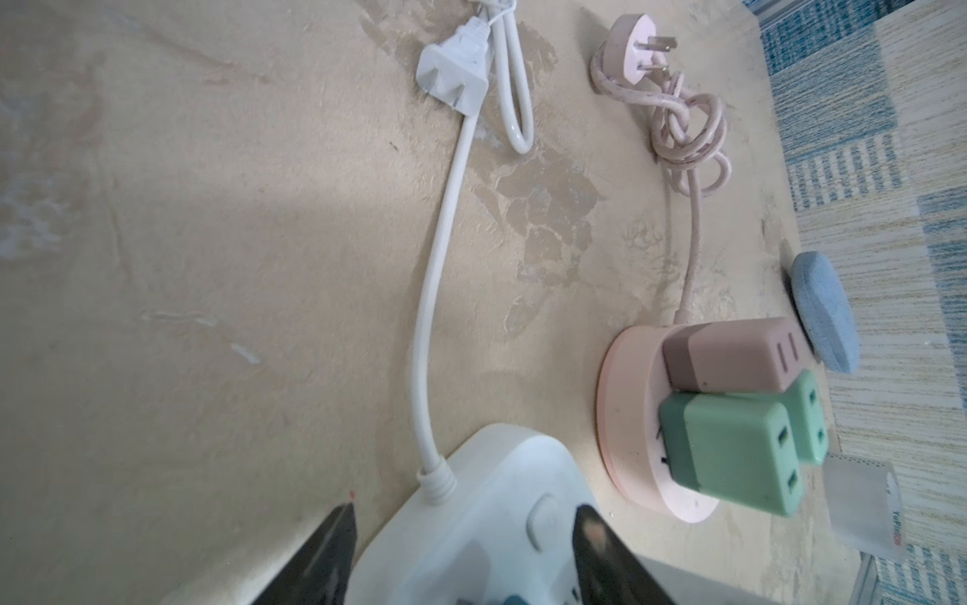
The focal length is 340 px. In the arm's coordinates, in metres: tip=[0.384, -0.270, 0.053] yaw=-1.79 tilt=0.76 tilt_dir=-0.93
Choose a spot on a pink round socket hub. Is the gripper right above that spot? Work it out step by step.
Pink round socket hub: pixel (627, 397)
Where the gripper would land: (402, 443)
Offset right in the image ≈ 0.118 m
Offset up in the image ≈ 0.006 m
Image right, in the arm's axes = (cos(yaw), sin(yaw)) = (cos(-1.79), sin(-1.79)) = (-0.217, -0.976)
Image up, in the arm's axes = (-sin(yaw), cos(yaw)) = (0.976, -0.217)
Move = offset right * image right + offset up * image up = 0.118 * (-0.217, -0.976) + 0.006 * (0.976, -0.217) = (-0.020, -0.116) m
New position = tip + move = (0.384, -0.270) + (-0.020, -0.116) = (0.364, -0.386) m
Distance to move = sqrt((-0.020)^2 + (-0.116)^2) = 0.118 m
Lined up (within 0.02 m)? 0.118 >= 0.02, so no
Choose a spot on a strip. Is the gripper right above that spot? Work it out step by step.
Strip: pixel (497, 523)
Where the gripper would land: (402, 443)
Offset right in the image ≈ 0.021 m
Offset up in the image ≈ -0.019 m
Image right, in the arm's axes = (cos(yaw), sin(yaw)) = (cos(-1.79), sin(-1.79)) = (-0.217, -0.976)
Image up, in the arm's axes = (-sin(yaw), cos(yaw)) = (0.976, -0.217)
Move = offset right * image right + offset up * image up = 0.021 * (-0.217, -0.976) + (-0.019) * (0.976, -0.217) = (-0.023, -0.016) m
New position = tip + move = (0.384, -0.270) + (-0.023, -0.016) = (0.361, -0.286) m
Distance to move = sqrt((-0.023)^2 + (-0.016)^2) = 0.028 m
Lined up (within 0.02 m)? 0.028 >= 0.02, so no
